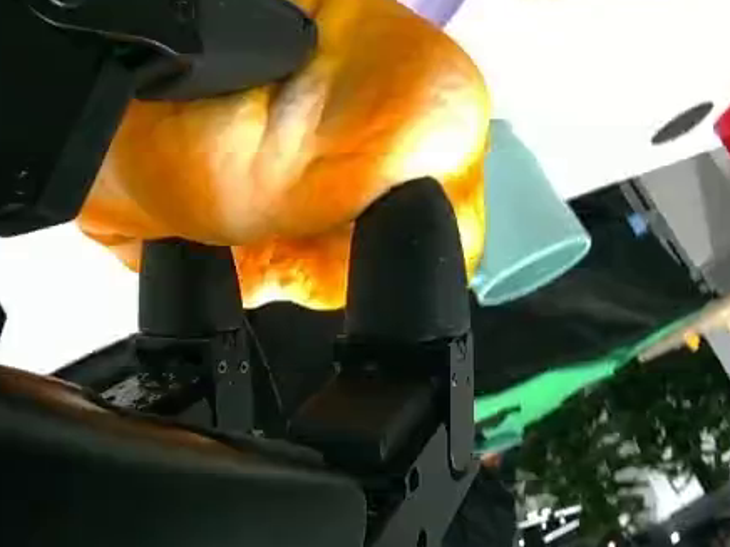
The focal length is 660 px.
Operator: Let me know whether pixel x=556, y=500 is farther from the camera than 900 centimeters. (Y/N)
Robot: N
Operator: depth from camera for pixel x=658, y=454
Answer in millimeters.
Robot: Approximately 4041 millimeters.
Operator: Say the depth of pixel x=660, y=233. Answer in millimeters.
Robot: The camera is 1093 millimeters from pixel x=660, y=233.
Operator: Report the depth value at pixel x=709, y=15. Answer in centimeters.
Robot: Somewhere near 40.6 centimeters.
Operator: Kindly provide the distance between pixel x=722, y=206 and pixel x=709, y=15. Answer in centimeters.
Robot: Close to 170.2 centimeters.
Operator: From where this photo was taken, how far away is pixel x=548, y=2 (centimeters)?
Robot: It's about 32.5 centimeters away.
